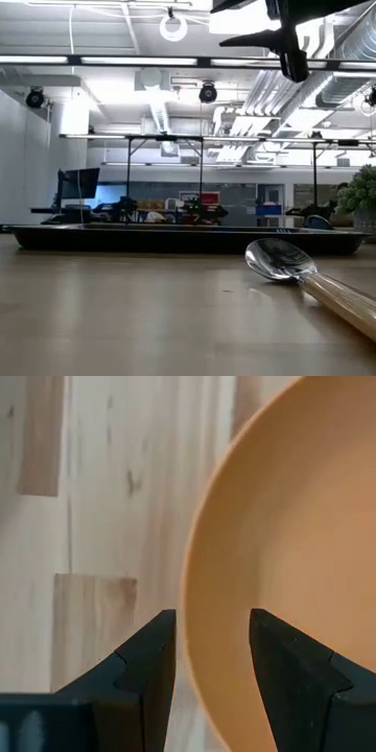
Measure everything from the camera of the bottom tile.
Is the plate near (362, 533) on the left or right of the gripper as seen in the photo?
Right.
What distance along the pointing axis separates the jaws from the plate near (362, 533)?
3.6 in.
